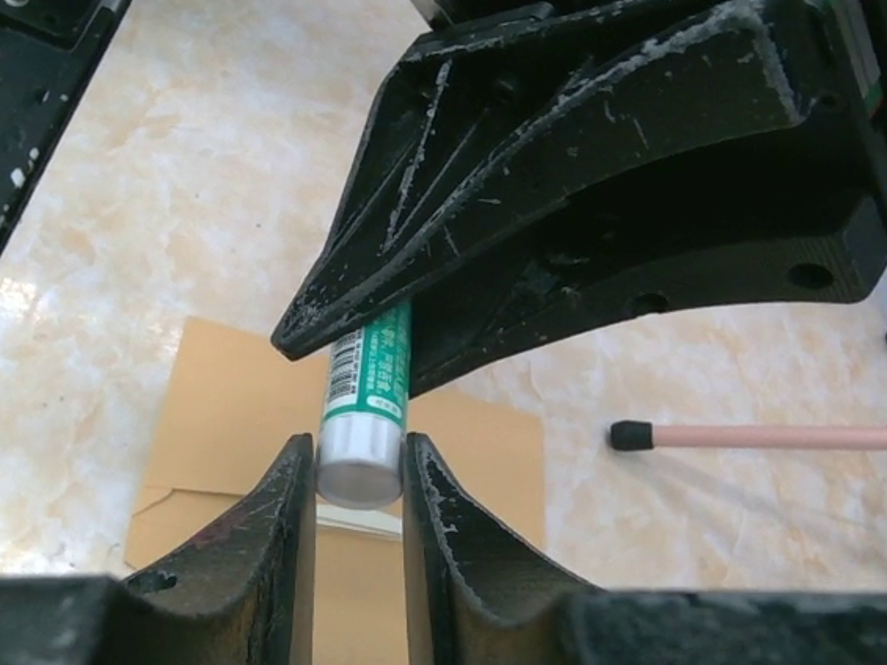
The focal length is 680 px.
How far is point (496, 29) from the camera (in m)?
0.14
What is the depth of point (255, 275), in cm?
38.5
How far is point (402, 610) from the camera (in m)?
0.34
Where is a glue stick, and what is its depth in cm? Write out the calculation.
Pixel: (369, 353)
Opposite edges: (357, 509), (370, 324)
Apparent size = √((370 - 357)² + (509 - 324)²) = 185 px
Physical size ≈ 4.2 cm
Depth = focal length × physical size / apparent size = 680 × 4.2 / 185 = 15.4 cm
